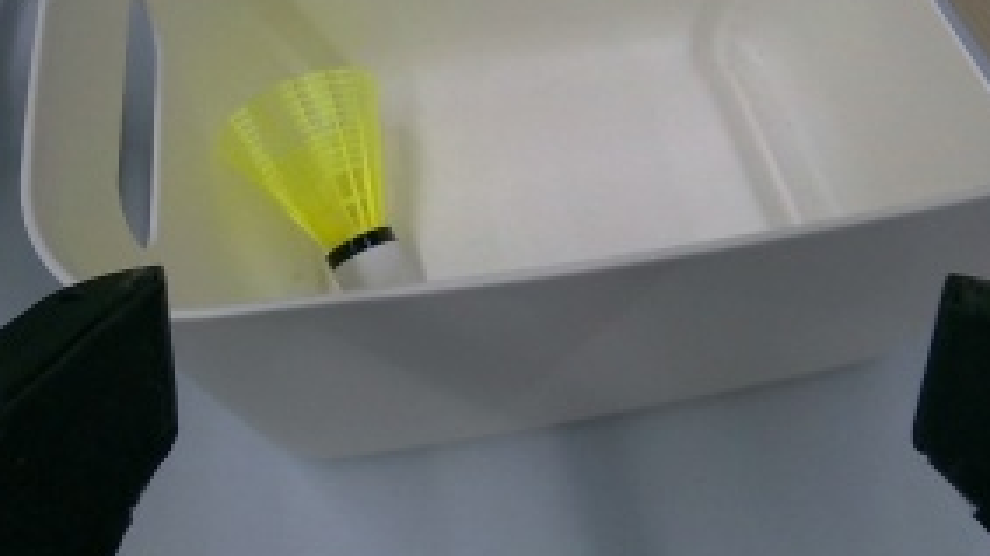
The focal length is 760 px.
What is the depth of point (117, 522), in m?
0.07
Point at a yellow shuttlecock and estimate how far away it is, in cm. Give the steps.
Location: (323, 173)
Edge pixels: (290, 81), (333, 272)
Apparent span = sqrt((333 - 290)^2 + (272 - 81)^2) = 196 px
Actual span ≈ 7.0 cm
Depth = focal length * actual span / apparent span = 760 * 7.0 / 196 = 27.1 cm
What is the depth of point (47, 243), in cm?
13.2
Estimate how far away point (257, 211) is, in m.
0.27
